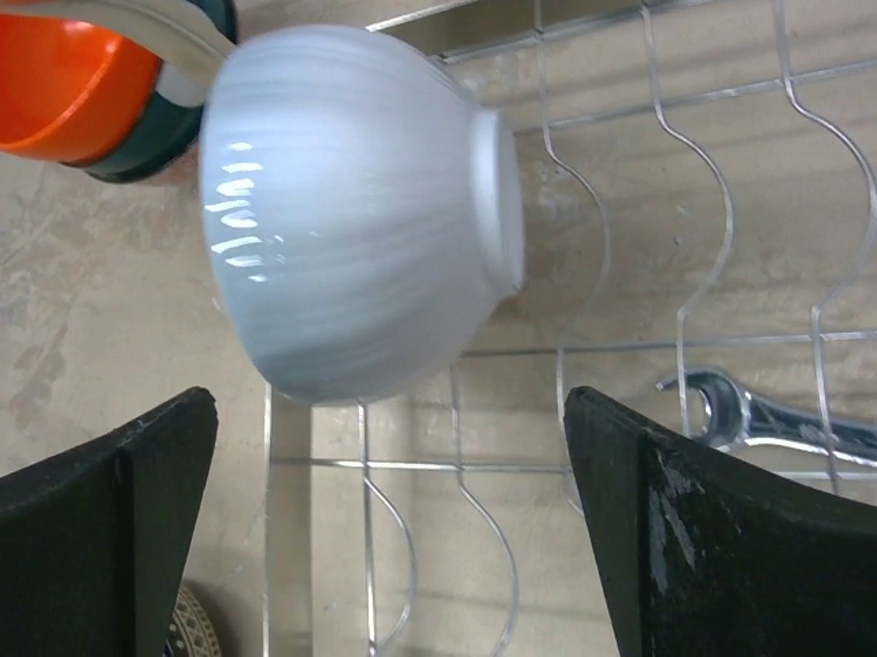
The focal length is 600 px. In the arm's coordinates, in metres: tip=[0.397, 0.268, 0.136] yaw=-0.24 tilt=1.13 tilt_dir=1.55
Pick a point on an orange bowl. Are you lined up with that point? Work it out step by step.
Orange bowl: pixel (59, 74)
Where the gripper would land if lowered straight down: (511, 419)
Gap right in the image ≈ -0.184 m
Gap up in the image ≈ 0.161 m
Image right, in the arm's axes = (cos(yaw), sin(yaw)) = (cos(-0.24), sin(-0.24)) = (0.971, -0.238)
Image up, in the arm's axes = (-sin(yaw), cos(yaw)) = (0.238, 0.971)
Move = gap right · image right + gap up · image up = -0.184 · (0.971, -0.238) + 0.161 · (0.238, 0.971) = (-0.140, 0.200) m
Goal = tip + move = (0.397, 0.268) + (-0.140, 0.200) = (0.257, 0.468) m
Length of the move = √((-0.140)² + 0.200²) = 0.244 m
Lined up (within 0.02 m)? 0.244 ≥ 0.02, so no
